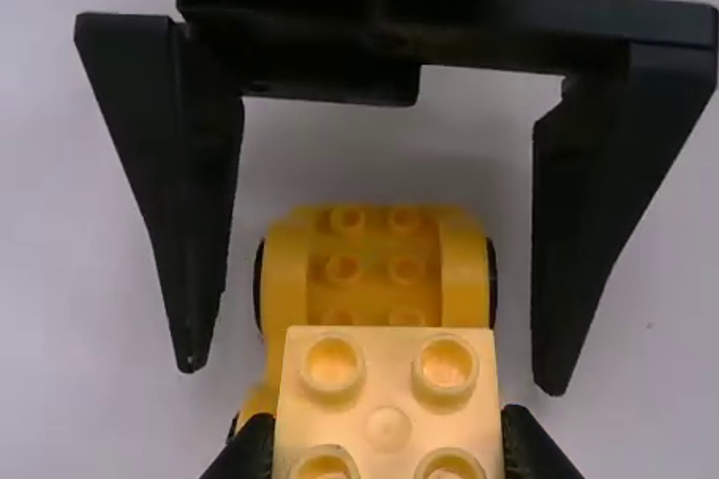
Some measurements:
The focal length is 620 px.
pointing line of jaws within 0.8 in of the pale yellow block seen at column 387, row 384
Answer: yes
